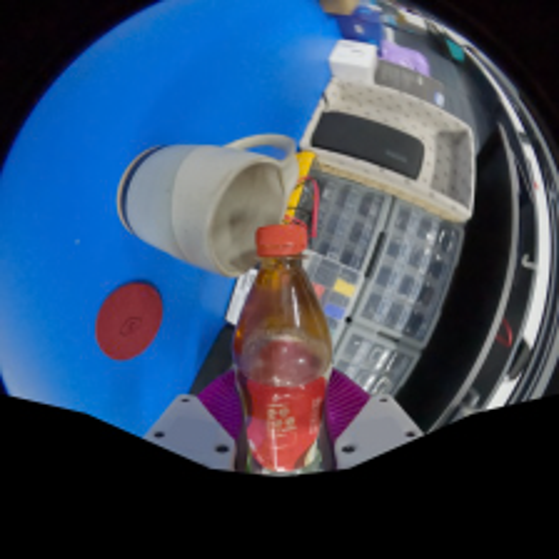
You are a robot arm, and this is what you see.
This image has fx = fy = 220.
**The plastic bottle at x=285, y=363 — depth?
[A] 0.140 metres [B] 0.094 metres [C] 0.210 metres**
B

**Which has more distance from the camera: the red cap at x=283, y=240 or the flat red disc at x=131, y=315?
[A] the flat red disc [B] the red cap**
A

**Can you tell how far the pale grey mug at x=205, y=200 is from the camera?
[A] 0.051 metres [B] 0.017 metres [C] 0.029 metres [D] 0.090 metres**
D

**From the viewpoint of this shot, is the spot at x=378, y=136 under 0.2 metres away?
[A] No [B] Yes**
A

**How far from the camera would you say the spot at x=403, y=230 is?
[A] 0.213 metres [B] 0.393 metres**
B

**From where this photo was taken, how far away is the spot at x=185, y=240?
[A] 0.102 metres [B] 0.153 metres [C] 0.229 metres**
A

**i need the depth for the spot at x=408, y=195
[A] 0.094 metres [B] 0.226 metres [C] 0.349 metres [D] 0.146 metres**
C

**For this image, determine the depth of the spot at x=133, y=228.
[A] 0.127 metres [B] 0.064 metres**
A

